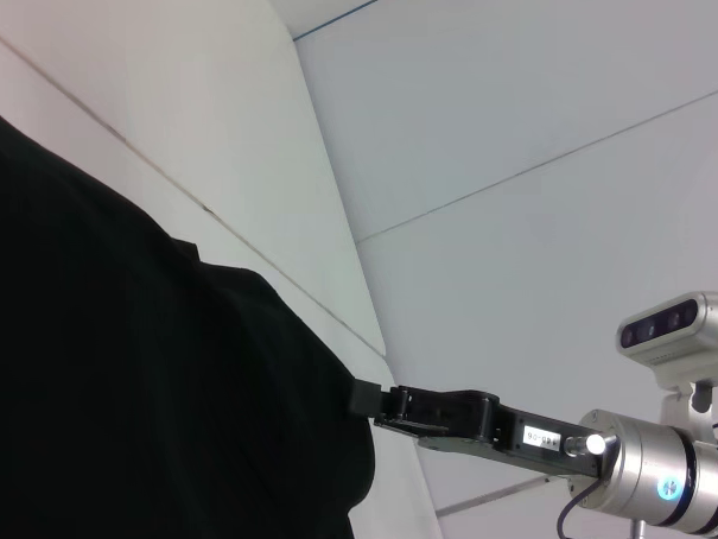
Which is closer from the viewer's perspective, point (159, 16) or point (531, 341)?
point (159, 16)

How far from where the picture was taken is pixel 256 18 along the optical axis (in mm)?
977

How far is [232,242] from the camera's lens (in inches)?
21.89

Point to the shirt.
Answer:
(131, 390)

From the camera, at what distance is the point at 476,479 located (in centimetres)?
89.0

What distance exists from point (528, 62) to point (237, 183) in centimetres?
58.7

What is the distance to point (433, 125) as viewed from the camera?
1.070 metres

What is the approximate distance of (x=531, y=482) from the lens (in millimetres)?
870

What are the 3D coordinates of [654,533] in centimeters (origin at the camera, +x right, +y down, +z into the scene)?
(33.4, 30.0, 83.1)

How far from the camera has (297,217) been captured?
782 millimetres

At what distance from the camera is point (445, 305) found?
975 mm

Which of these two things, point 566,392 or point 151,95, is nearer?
point 151,95

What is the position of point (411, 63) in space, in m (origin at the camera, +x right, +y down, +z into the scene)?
(0.080, -0.316, 1.118)

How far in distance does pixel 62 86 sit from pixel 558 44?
810 millimetres

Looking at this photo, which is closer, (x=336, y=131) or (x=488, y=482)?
(x=488, y=482)

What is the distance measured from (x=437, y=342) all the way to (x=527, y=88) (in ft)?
1.263

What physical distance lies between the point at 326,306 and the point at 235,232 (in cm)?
20.9

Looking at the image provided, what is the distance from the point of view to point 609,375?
0.878 meters
